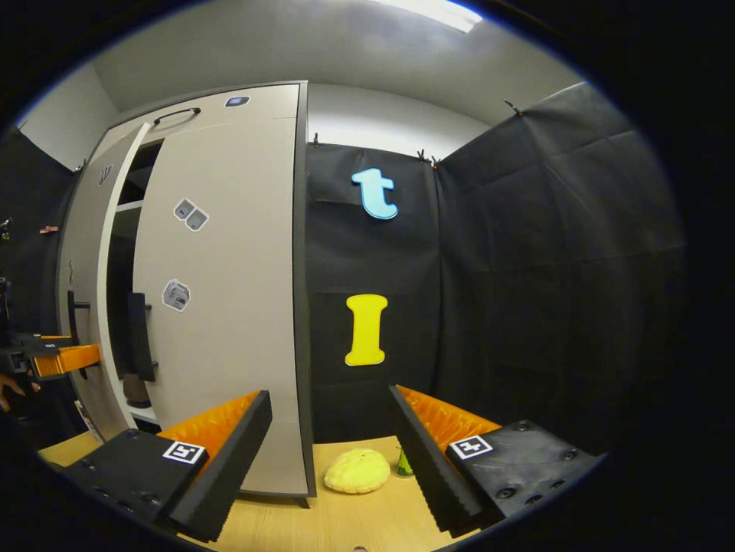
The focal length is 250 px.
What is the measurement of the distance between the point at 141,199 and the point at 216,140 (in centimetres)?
44.1

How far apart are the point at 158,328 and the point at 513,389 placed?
0.976 meters

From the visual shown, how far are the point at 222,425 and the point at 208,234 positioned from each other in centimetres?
28.2

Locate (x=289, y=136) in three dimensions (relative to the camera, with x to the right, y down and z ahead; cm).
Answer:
(-11.2, -25.3, 31.2)

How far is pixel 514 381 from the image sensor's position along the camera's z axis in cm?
65.1

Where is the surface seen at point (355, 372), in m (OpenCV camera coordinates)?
(-0.034, 0.423, 0.878)

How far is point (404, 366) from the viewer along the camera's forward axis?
37.11 inches

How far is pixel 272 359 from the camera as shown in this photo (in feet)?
0.925

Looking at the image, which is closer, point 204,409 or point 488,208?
point 204,409

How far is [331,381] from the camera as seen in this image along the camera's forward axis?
846 millimetres

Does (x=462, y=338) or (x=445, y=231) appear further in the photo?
(x=445, y=231)

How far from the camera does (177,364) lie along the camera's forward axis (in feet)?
0.794

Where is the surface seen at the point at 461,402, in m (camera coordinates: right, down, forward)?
(0.420, 0.584, 0.835)

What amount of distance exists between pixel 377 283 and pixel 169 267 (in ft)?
2.464

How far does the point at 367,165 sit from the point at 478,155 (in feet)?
1.639

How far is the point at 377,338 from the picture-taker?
91.6cm

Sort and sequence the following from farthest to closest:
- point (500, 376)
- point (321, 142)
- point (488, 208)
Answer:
point (321, 142)
point (488, 208)
point (500, 376)

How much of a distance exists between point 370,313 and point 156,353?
753mm

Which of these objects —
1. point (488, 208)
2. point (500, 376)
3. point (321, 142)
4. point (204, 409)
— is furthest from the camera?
point (321, 142)

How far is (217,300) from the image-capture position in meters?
0.269

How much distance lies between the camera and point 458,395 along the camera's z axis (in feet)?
2.807

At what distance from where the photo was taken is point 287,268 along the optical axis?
0.297 m

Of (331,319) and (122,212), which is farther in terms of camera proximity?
(331,319)
